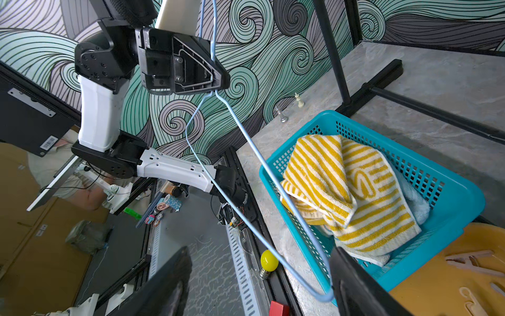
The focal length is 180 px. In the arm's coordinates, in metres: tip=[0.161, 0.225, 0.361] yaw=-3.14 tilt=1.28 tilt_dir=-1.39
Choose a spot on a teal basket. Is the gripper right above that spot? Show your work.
Teal basket: at (455, 198)
Going straight down, the gripper lands: below the image
Gap right in the image ≈ 0.196 m
Gap up in the image ≈ 0.121 m
Image right, in the arm's axes = (cos(yaw), sin(yaw)) = (cos(-3.14), sin(-3.14)) = (-1.000, -0.002)
Image up, in the arm's axes = (-sin(yaw), cos(yaw)) = (0.002, -1.000)
Move = gap right · image right + gap up · image up = 0.196 · (-1.000, -0.002) + 0.121 · (0.002, -1.000) = (-0.196, -0.121) m
Target = tip + move = (0.161, 0.225) + (-0.196, -0.121) = (-0.035, 0.104) m
Distance to move = √((-0.196)² + (-0.121)²) = 0.230 m
Lined up (within 0.02 m)? 0.230 ≥ 0.02, so no
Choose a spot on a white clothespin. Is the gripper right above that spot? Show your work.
White clothespin: at (460, 260)
Going straight down, the gripper lands: below the image
Gap right in the image ≈ 0.175 m
Gap up in the image ≈ 0.058 m
Image right, in the arm's axes = (cos(yaw), sin(yaw)) = (cos(-3.14), sin(-3.14)) = (-1.000, -0.002)
Image up, in the arm's axes = (-sin(yaw), cos(yaw)) = (0.002, -1.000)
Move = gap right · image right + gap up · image up = 0.175 · (-1.000, -0.002) + 0.058 · (0.002, -1.000) = (-0.175, -0.058) m
Target = tip + move = (0.161, 0.225) + (-0.175, -0.058) = (-0.014, 0.167) m
Distance to move = √((-0.175)² + (-0.058)²) = 0.184 m
Lined up (within 0.02 m)? 0.184 ≥ 0.02, so no
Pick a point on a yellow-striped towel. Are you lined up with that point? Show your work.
Yellow-striped towel: at (339, 182)
Going straight down, the gripper lands: below the image
Gap right in the image ≈ 0.046 m
Gap up in the image ≈ 0.167 m
Image right, in the arm's axes = (cos(yaw), sin(yaw)) = (cos(-3.14), sin(-3.14)) = (-1.000, -0.002)
Image up, in the arm's axes = (-sin(yaw), cos(yaw)) = (0.002, -1.000)
Move = gap right · image right + gap up · image up = 0.046 · (-1.000, -0.002) + 0.167 · (0.002, -1.000) = (-0.046, -0.167) m
Target = tip + move = (0.161, 0.225) + (-0.046, -0.167) = (0.115, 0.058) m
Distance to move = √((-0.046)² + (-0.167)²) = 0.173 m
Lined up (within 0.02 m)? 0.173 ≥ 0.02, so no
